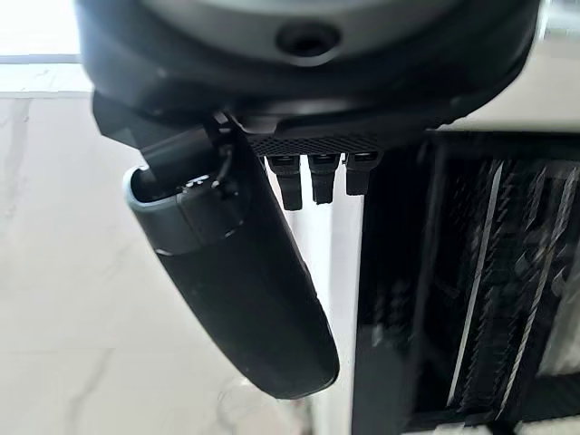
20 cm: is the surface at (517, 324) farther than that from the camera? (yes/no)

Yes

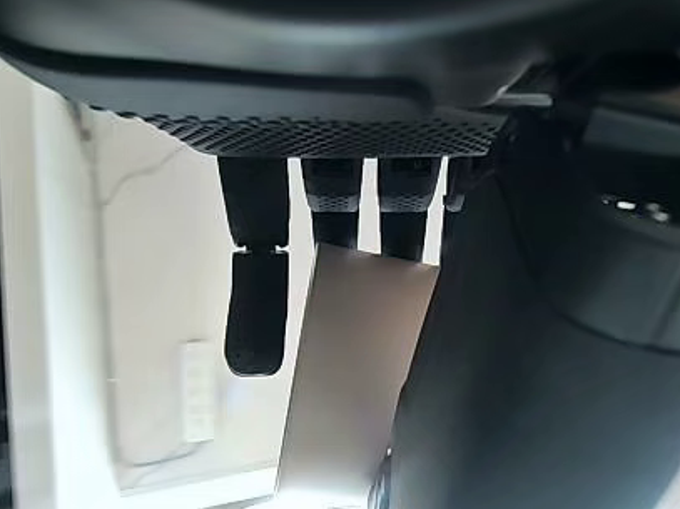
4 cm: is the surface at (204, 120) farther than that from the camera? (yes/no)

Yes

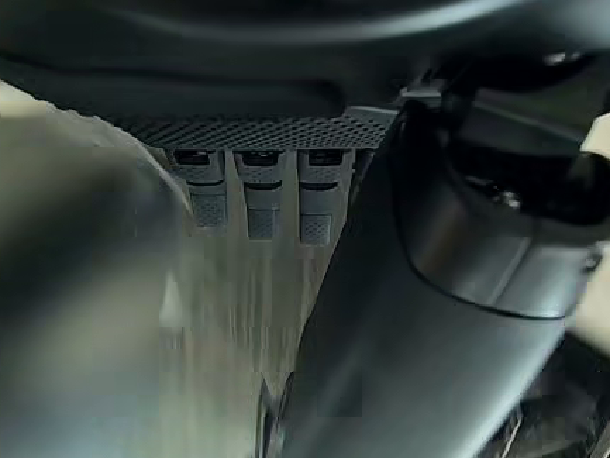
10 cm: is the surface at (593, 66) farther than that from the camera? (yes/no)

No

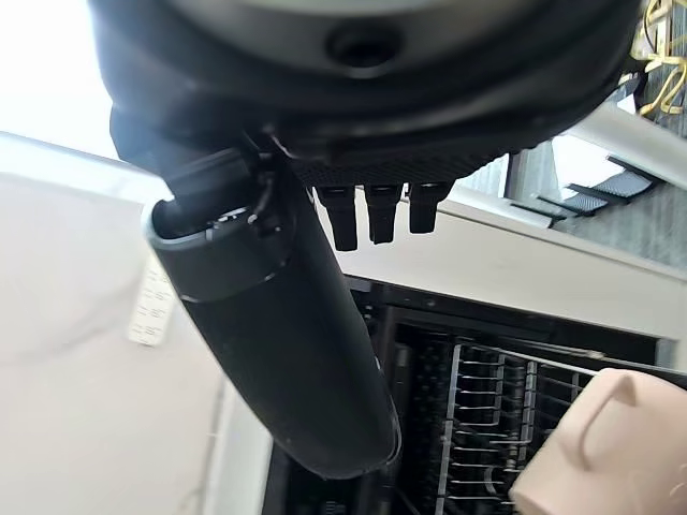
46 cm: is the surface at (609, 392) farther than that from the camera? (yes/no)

No

